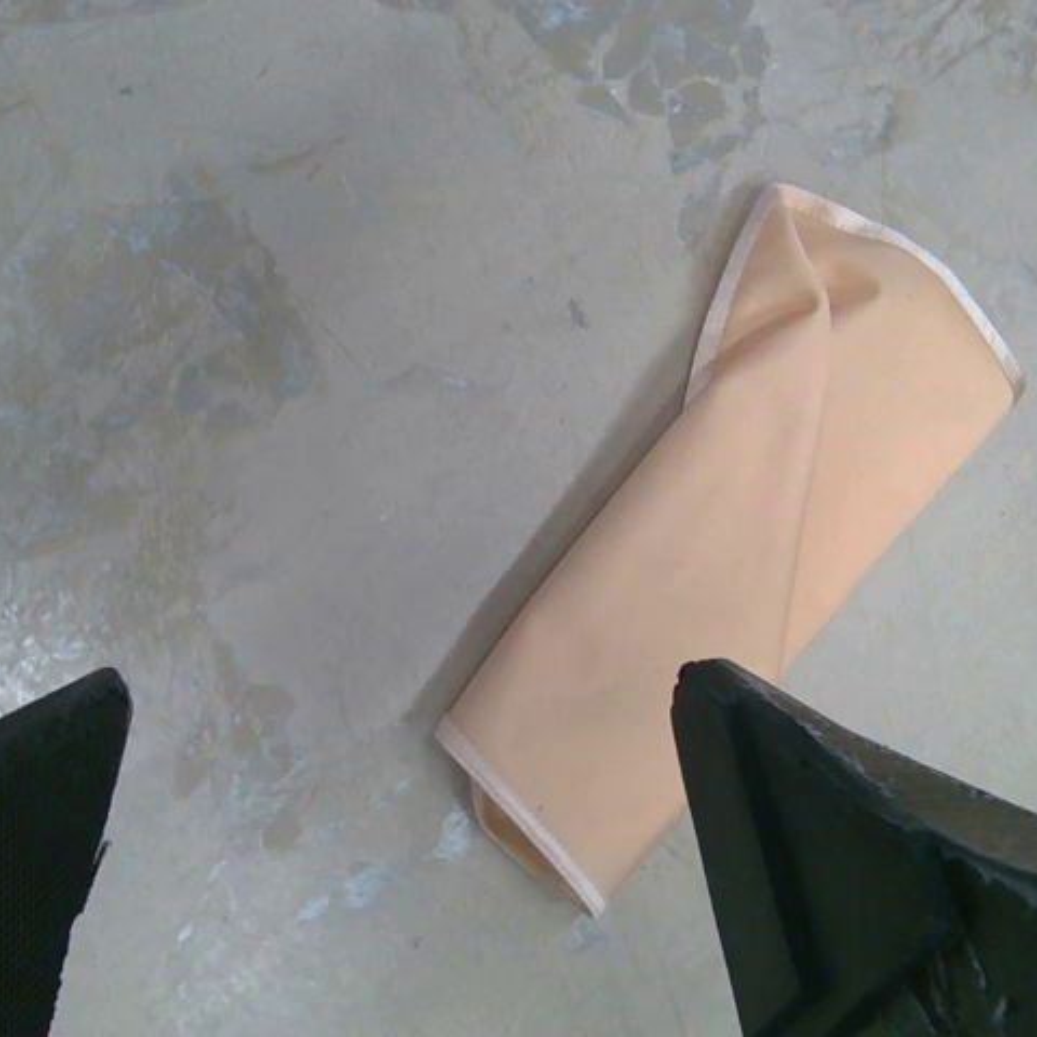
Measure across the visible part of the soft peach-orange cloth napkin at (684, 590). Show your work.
Actual span ≈ 26.4 cm
Edge pixels: (507, 848), (920, 250)
Span in the image = sqrt((920 - 507)^2 + (848 - 250)^2) = 727 px
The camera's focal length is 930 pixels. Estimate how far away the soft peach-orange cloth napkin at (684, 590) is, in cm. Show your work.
Depth = focal length * actual span / span in the image = 930 * 26.4 / 727 = 33.8 cm
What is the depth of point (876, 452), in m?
0.35
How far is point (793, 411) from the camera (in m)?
0.32
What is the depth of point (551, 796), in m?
0.32
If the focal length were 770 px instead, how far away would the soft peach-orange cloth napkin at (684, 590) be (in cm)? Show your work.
Depth = focal length * actual span / span in the image = 770 * 26.4 / 727 = 28.0 cm
